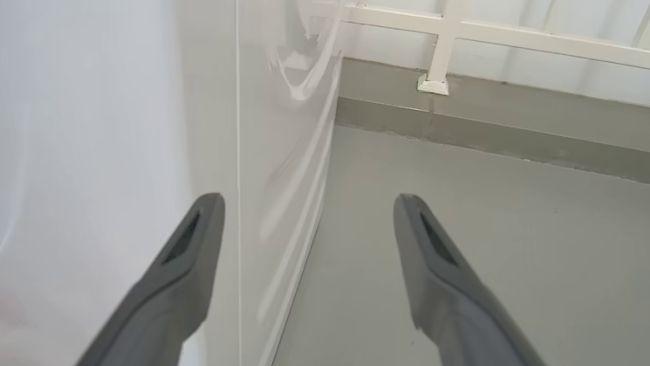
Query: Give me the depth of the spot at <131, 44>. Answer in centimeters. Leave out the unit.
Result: 14
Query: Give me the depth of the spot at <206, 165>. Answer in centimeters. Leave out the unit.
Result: 18
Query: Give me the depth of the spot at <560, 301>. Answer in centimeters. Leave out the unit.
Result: 65
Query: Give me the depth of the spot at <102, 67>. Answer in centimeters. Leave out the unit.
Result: 14
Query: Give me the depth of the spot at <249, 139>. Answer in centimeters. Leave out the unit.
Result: 23
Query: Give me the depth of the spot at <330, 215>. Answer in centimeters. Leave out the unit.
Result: 74
